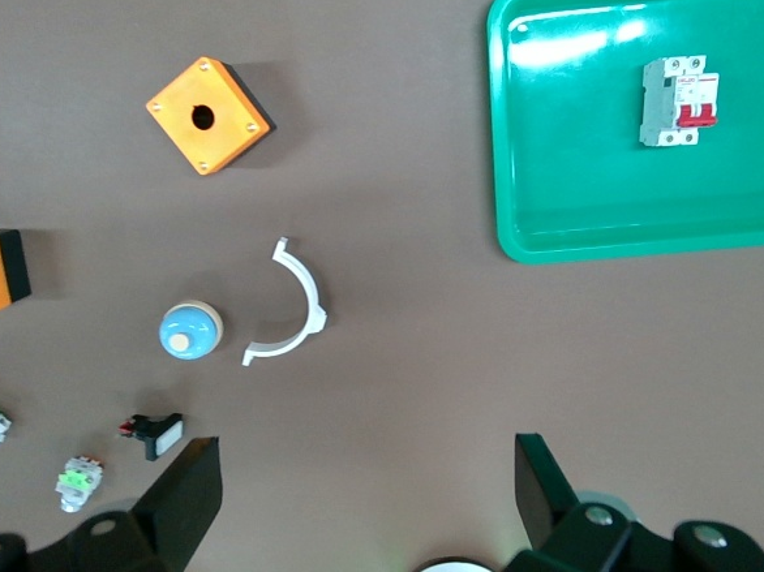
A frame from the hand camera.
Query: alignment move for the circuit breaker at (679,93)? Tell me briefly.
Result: Slide 254 millimeters to the right and 173 millimeters up.
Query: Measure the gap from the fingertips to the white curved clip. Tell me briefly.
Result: Estimated at 391 millimeters.
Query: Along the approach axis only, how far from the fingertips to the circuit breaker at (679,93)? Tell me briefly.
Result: Something like 287 millimeters.
